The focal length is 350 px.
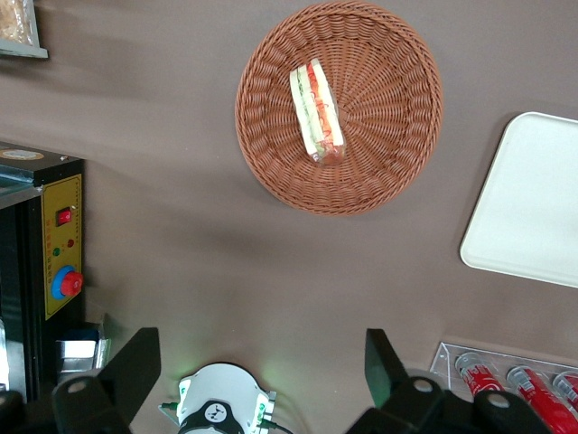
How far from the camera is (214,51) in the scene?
1.734ft

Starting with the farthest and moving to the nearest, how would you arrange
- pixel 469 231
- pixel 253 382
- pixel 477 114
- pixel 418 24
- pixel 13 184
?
1. pixel 253 382
2. pixel 469 231
3. pixel 477 114
4. pixel 418 24
5. pixel 13 184

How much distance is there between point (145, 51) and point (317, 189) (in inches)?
13.32

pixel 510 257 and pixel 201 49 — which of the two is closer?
pixel 201 49

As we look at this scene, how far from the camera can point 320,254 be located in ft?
2.065

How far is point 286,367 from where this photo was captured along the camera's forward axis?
71.5 cm

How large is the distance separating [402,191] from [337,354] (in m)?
0.364

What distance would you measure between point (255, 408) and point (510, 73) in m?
0.720

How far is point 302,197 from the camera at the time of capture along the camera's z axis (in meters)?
0.552

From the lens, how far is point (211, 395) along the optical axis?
2.083 feet

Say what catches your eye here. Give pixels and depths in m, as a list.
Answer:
- sandwich (316, 108): 0.461 m
- basket (397, 136): 0.540 m

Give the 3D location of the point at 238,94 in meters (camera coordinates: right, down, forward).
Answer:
(-0.074, -0.180, 0.495)

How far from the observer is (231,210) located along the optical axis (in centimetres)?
61.0

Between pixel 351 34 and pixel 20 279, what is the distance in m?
0.592

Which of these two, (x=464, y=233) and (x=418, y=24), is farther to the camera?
(x=464, y=233)

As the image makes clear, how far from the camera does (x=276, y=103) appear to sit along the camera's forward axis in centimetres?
53.7

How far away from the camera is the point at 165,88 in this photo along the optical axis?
0.549m

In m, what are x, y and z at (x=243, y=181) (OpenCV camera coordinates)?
(-0.081, -0.068, 0.592)
